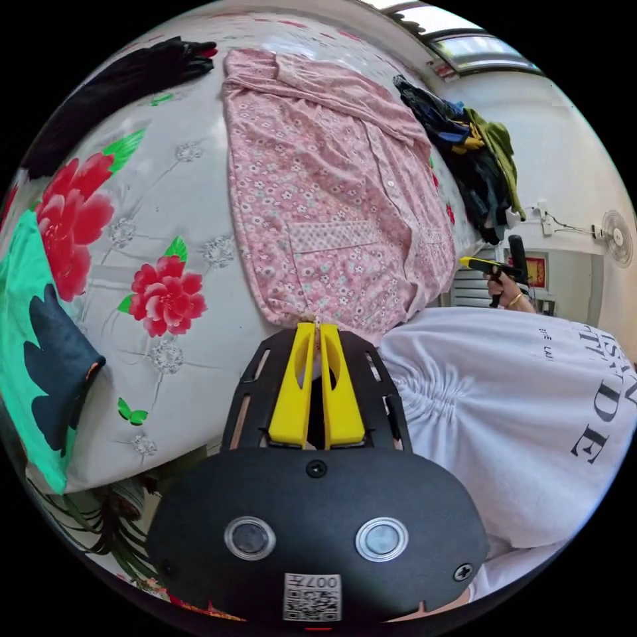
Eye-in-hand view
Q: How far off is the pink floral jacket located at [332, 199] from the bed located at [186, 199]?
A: around 24.1 cm
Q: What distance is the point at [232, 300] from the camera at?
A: around 22.8 cm
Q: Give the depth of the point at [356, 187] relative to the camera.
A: around 28.8 cm
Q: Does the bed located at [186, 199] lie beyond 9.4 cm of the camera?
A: yes
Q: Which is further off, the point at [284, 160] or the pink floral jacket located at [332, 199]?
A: the pink floral jacket located at [332, 199]
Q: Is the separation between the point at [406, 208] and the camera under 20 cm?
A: no
